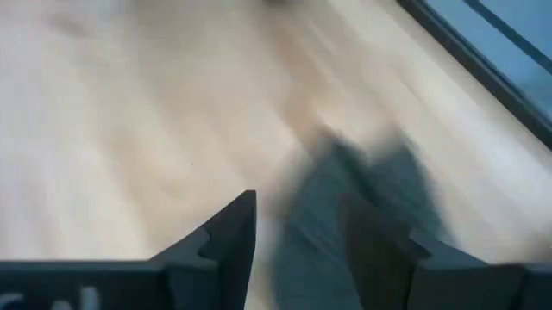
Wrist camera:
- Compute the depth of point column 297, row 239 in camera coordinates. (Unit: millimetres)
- 334 millimetres
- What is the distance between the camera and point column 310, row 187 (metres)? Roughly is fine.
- 0.35 metres
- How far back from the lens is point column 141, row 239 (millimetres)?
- 334 millimetres
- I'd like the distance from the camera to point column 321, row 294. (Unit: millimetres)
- 315 millimetres
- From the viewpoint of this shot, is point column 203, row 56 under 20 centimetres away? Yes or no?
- no
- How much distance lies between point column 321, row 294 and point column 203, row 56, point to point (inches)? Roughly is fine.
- 14 inches
